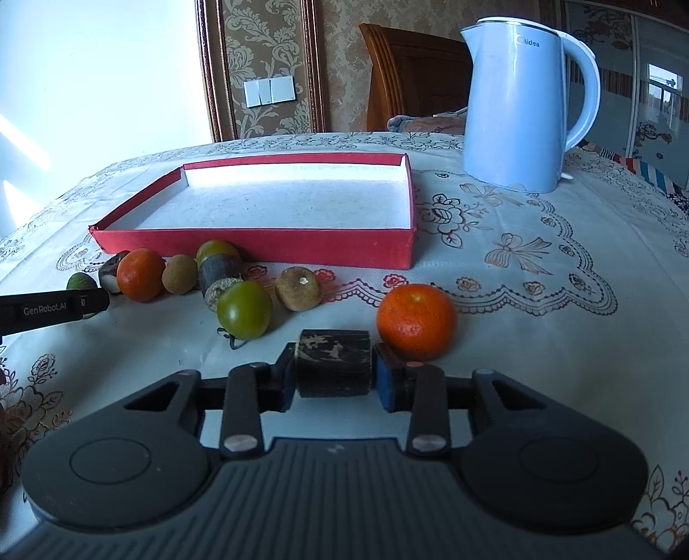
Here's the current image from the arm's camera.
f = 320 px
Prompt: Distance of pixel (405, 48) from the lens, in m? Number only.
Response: 1.09

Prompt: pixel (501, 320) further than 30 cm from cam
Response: No

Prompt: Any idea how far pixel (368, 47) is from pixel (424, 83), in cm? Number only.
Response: 30

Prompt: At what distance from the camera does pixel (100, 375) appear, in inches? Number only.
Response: 6

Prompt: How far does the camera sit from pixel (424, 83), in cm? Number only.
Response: 118

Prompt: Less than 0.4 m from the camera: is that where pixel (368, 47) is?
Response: No

